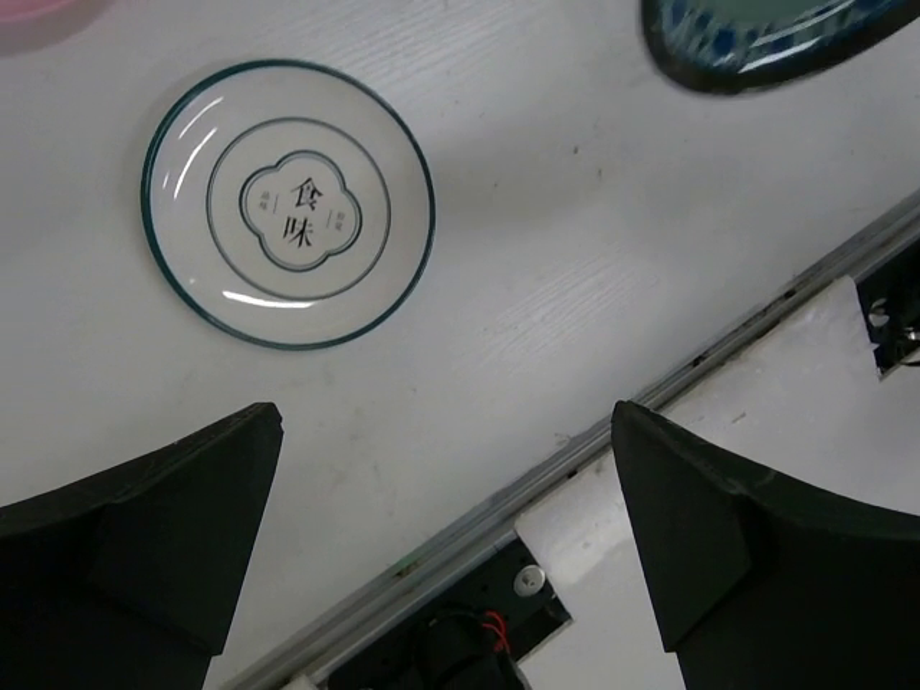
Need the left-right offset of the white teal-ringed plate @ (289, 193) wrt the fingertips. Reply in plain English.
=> Best guess: 11 cm to the left.
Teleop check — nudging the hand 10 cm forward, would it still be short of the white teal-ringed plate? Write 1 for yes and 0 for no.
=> 1
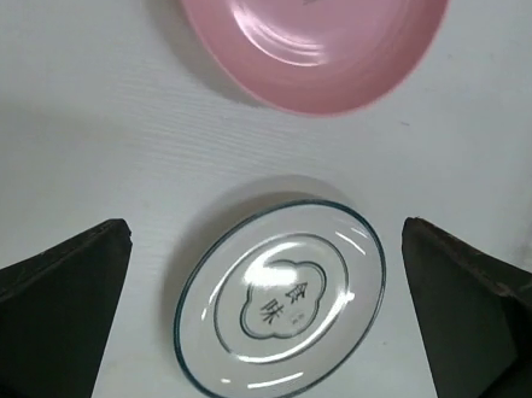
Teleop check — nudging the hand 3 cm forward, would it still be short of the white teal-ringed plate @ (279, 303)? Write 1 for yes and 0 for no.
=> 1
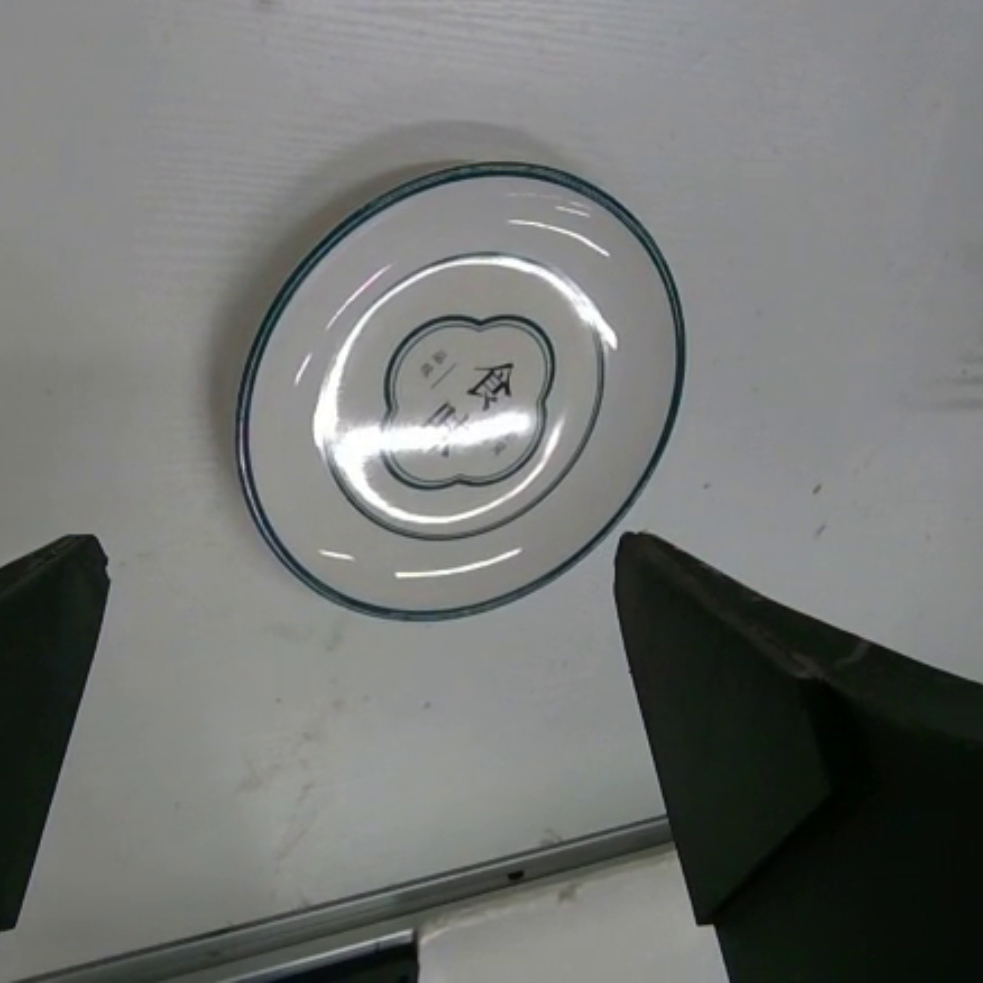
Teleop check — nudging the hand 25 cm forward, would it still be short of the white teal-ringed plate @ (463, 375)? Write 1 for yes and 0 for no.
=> 0
